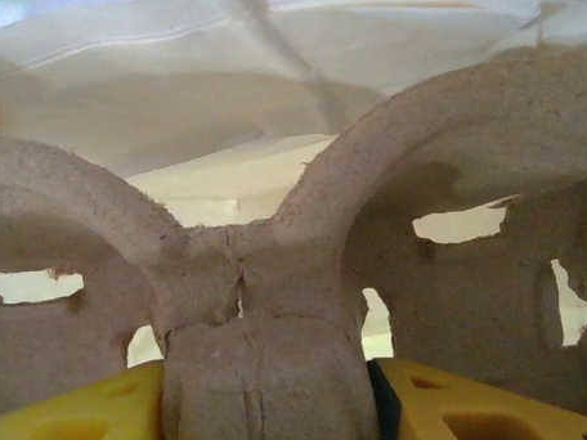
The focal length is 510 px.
In this image, the depth of the brown pulp cup carrier seen at (247,272) is roughly 77 mm.
In this image, the depth of pixel (415,200) is roughly 103 mm.
The camera depth at pixel (93,194) is 72 mm.
Pixel (0,46) has a depth from the camera of 94 mm.
The straight-line distance between the brown pulp cup carrier seen at (247,272) and pixel (381,241) is 41 mm.
Pixel (381,241) appears at a camera distance of 108 mm.
